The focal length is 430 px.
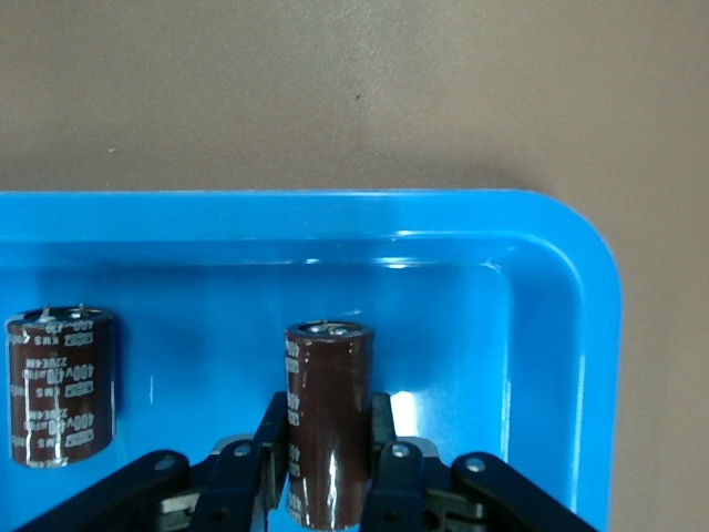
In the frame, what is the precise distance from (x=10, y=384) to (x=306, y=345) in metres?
0.094

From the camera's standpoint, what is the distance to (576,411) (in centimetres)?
13.6

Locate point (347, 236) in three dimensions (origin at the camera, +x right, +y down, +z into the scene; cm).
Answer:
(-0.3, -1.0, 12.5)

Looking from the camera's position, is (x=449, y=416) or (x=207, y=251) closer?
(x=207, y=251)

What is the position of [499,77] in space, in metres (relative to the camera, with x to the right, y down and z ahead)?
(0.051, -0.070, 0.154)

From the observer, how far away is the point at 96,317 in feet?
0.469

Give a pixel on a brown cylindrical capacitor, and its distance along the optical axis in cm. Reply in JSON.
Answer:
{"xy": [329, 421], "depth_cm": 13.1}

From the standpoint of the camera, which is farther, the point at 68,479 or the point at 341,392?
the point at 68,479

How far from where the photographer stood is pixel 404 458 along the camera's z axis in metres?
0.115

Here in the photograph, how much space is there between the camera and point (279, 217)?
124 mm

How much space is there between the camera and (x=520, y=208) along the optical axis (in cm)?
12.6

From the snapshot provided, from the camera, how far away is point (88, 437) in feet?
0.457

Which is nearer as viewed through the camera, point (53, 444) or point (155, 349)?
point (53, 444)

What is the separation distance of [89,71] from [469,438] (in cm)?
19.3

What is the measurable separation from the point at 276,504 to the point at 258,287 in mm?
71

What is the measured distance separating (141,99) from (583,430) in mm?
186

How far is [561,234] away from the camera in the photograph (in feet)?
0.417

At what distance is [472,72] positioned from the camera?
153 millimetres
